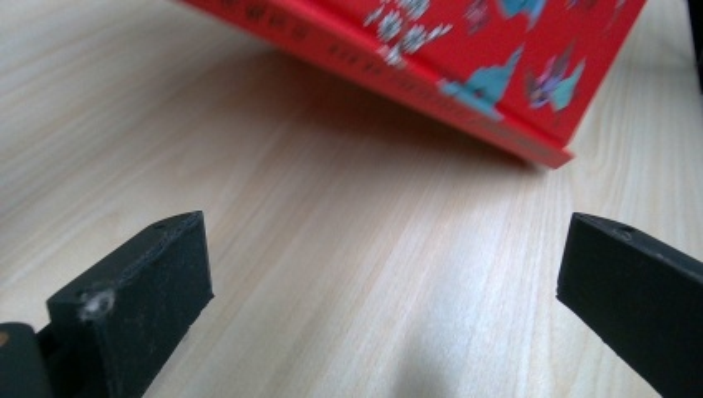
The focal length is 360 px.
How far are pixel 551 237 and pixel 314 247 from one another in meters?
0.113

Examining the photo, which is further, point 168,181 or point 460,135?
point 460,135

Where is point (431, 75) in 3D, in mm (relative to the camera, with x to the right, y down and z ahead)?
(29, -44, 128)

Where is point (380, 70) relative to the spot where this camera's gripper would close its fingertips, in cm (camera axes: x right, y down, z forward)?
(0.0, -4.9, 0.4)

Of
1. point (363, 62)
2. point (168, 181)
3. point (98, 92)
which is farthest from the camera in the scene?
point (98, 92)

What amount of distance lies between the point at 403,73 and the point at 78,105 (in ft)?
0.560

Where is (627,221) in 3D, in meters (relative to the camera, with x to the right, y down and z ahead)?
(0.140, 0.011, 0.182)

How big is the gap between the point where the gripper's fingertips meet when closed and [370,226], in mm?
49

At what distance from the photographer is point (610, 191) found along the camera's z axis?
193 mm

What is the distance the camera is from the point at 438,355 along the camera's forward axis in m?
0.134

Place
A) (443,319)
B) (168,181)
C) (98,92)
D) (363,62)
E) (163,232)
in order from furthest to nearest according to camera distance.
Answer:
1. (98,92)
2. (168,181)
3. (443,319)
4. (363,62)
5. (163,232)

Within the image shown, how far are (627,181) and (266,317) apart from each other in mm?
204

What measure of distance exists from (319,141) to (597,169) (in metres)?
0.157

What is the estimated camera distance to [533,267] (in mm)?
160

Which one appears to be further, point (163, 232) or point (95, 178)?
point (95, 178)

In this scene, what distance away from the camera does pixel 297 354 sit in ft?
0.421

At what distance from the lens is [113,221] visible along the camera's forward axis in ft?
0.489

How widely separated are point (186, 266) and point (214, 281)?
0.077 meters

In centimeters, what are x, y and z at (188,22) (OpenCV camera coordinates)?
(-10.9, -11.8, 23.8)

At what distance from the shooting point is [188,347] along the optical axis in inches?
4.93

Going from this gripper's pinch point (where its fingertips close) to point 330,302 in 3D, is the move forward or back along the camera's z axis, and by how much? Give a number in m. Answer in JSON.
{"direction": "forward", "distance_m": 0.027}

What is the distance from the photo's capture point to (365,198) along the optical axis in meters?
0.171

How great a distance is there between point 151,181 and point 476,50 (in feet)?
0.489

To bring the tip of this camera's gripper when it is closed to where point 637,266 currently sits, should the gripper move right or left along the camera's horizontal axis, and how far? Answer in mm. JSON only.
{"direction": "right", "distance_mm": 43}

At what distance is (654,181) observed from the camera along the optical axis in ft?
0.659

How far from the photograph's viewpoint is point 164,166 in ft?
0.551
